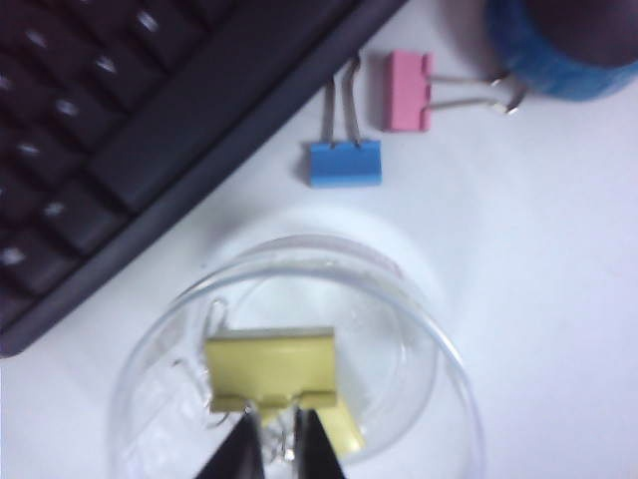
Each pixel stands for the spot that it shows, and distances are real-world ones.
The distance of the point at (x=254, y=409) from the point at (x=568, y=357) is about 13.1cm.
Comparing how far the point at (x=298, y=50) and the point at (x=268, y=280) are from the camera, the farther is the point at (x=268, y=280).
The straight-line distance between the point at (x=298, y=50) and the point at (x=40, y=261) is 10.9cm.
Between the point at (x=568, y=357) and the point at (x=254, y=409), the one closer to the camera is the point at (x=254, y=409).
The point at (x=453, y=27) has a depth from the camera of 15.5cm.
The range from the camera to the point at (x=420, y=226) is 16.5cm.
